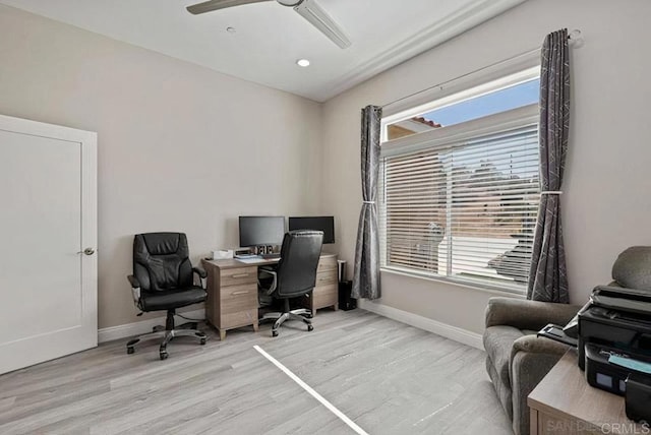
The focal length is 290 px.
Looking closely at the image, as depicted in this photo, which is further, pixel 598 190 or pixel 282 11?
pixel 282 11

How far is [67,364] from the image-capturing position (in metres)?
2.44

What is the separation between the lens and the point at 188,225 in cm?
339

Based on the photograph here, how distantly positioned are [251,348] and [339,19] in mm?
3199

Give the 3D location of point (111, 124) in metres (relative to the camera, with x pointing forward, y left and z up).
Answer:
(2.94, 2.19, 0.95)

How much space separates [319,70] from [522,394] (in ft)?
11.9

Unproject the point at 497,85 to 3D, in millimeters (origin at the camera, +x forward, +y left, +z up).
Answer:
(2611, -1565, 1195)

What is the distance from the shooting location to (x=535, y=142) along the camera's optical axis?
240 cm

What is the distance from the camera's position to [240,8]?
2.50m

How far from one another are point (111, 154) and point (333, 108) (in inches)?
114

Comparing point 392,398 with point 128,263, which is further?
point 128,263

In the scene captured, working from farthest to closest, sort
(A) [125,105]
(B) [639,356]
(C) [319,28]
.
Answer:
(A) [125,105], (C) [319,28], (B) [639,356]

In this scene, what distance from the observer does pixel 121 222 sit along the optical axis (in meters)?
2.99

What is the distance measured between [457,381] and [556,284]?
1032 mm

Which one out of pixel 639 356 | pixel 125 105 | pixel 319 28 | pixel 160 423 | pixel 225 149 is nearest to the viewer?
pixel 639 356

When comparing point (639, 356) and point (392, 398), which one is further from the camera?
point (392, 398)

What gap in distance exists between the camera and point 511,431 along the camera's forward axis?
5.39ft

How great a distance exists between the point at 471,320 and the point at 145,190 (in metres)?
3.60

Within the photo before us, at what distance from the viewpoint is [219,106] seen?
3.61m

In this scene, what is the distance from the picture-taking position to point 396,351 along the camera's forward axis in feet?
8.78

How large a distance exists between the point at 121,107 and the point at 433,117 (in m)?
3.33

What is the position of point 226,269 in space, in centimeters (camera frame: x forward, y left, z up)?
(296, 102, -54)

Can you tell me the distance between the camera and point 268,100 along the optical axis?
4023 millimetres
